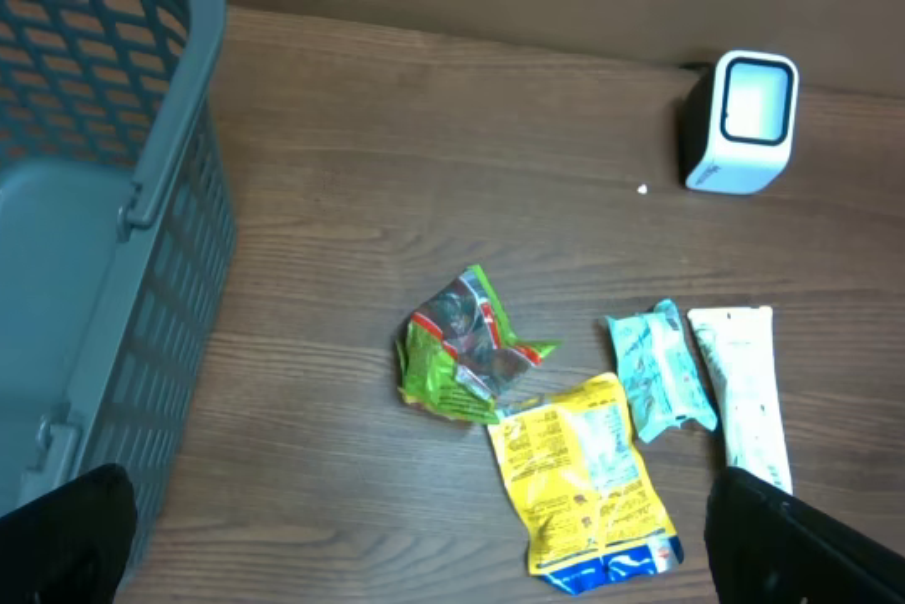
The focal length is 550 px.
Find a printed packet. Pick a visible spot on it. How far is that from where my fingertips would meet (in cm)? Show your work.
Where the fingertips would meet: at (408, 496), depth ≈ 9.5 cm
Printed packet: at (465, 358), depth ≈ 47.3 cm
Forward = object depth − fingertip depth = 47.3 − 9.5 = 37.8 cm
Right of the fingertips ≈ 4.5 cm
Down from the fingertips ≈ 1.4 cm
Total distance = √(forward² + right² + down²) = √(37.8² + 4.5² + 1.4²) = 38.1 cm
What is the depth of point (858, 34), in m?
0.581
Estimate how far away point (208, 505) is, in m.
0.467
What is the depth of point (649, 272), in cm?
56.7
